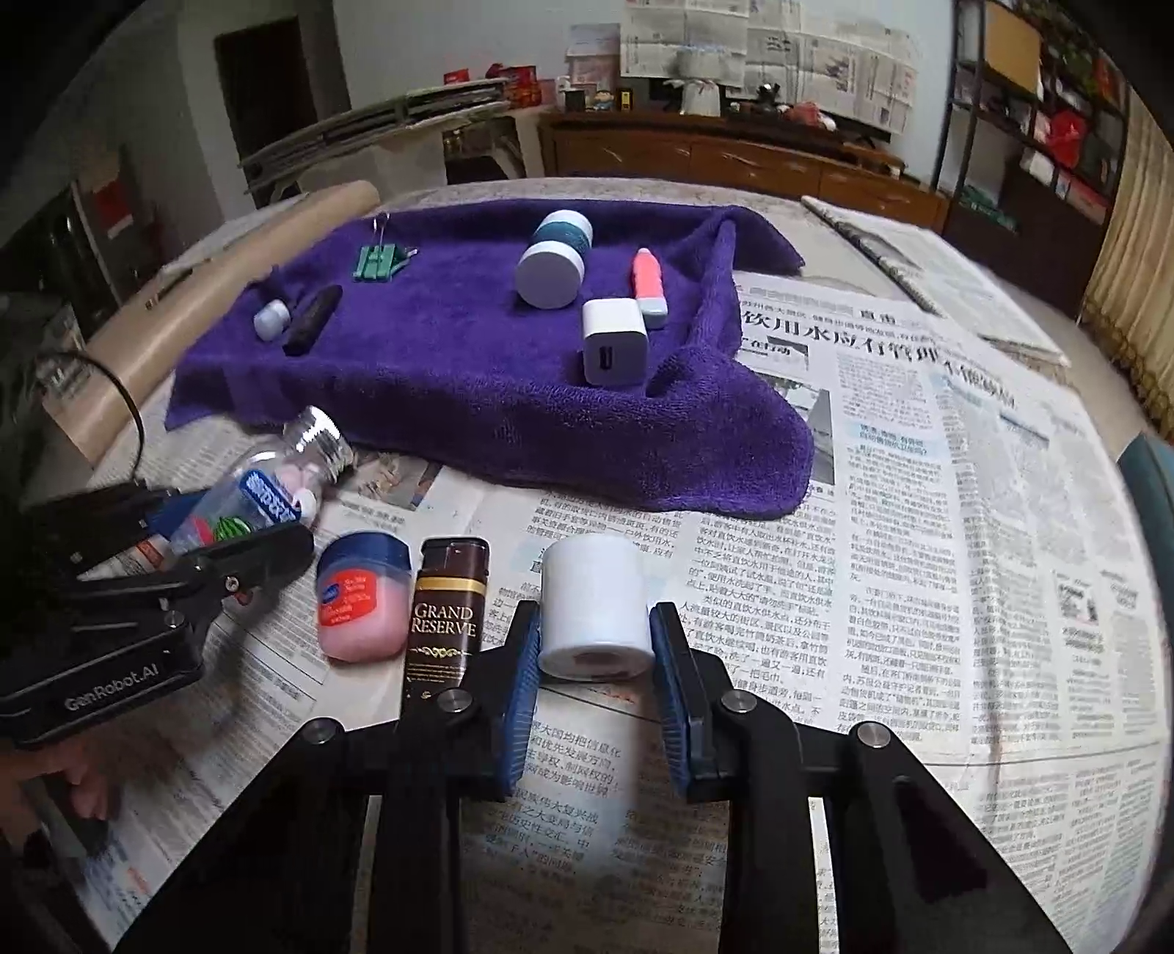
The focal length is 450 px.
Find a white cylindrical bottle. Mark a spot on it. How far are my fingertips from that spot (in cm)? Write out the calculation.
Where the fingertips would meet: at (599, 626), depth ≈ 12.9 cm
White cylindrical bottle: at (596, 606), depth ≈ 10.3 cm
Ahead = object depth − fingertip depth = 10.3 − 12.9 = -2.6 cm
Right of the fingertips ≈ -0.1 cm
Down from the fingertips ≈ -1.2 cm
Distance = √(ahead² + right² + down²) = √((-2.6)² + (-0.1)² + (-1.2)²) = 2.9 cm
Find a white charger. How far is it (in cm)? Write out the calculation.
Location: (615, 342)
Edge pixels: (582, 343), (648, 342)
Apparent size = √((648 − 582)² + (343 − 342)²) = 66 px
True size ≈ 2.5 cm
Distance from the camera = focal length × true size ÷ apparent size = 450 × 2.5 ÷ 66 = 17.0 cm
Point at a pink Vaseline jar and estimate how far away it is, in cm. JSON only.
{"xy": [364, 602], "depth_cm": 11.5}
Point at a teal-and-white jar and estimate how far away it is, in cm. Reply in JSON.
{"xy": [555, 257], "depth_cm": 20.1}
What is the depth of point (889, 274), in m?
0.276
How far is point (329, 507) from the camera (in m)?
0.161
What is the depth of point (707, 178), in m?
1.535
